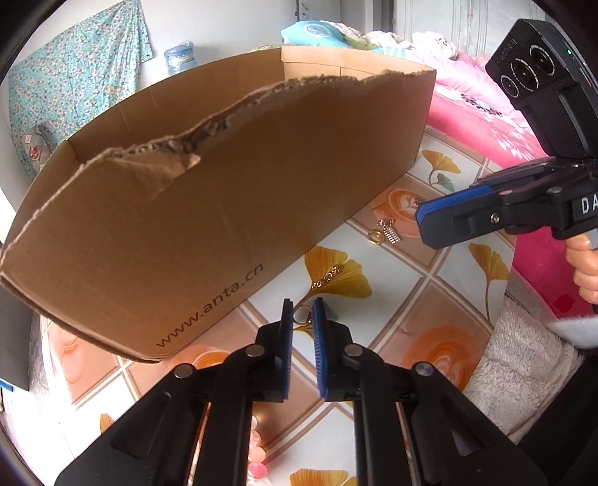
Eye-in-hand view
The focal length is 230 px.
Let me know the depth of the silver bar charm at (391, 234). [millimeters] 165 mm.
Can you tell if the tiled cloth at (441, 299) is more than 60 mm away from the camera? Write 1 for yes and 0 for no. 1
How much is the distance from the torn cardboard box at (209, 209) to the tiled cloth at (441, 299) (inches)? roughly 5.7 in
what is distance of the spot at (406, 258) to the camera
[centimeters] It's roughly 15.1 cm from the lens.
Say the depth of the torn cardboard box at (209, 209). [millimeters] The depth is 78 mm.
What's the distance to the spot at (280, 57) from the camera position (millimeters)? Estimated at 235 mm.
